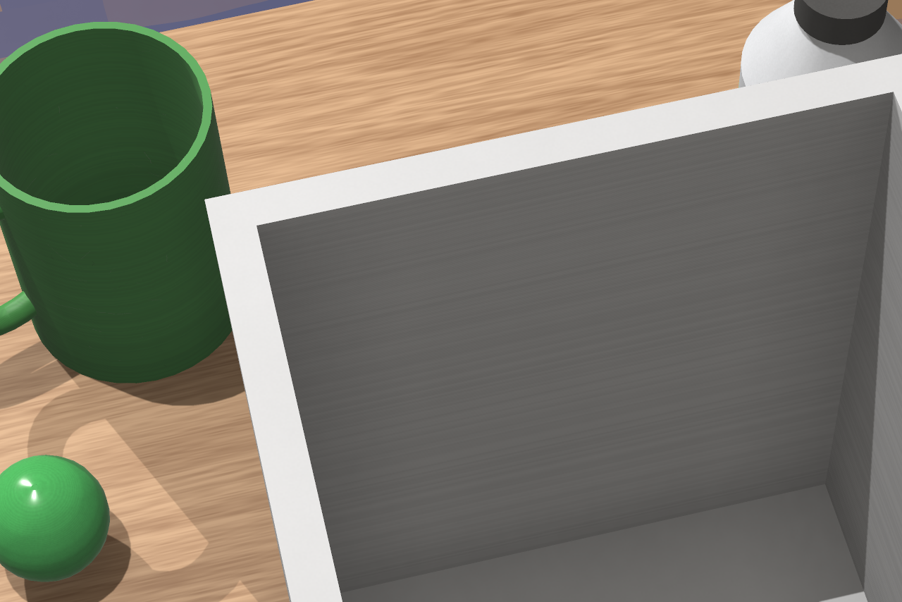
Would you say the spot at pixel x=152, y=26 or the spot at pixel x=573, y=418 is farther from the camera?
The spot at pixel x=152, y=26.
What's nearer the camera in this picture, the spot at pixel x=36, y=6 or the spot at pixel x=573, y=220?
The spot at pixel x=573, y=220.
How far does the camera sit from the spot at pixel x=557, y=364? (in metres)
Roughly 0.745 m.
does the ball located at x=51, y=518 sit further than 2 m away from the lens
Nope.
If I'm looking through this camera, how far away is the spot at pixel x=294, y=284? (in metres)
Roughly 0.679 m.
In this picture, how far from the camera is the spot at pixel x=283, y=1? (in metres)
Roughly 2.193 m.
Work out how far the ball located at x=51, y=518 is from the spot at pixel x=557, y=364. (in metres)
Roughly 0.185 m.
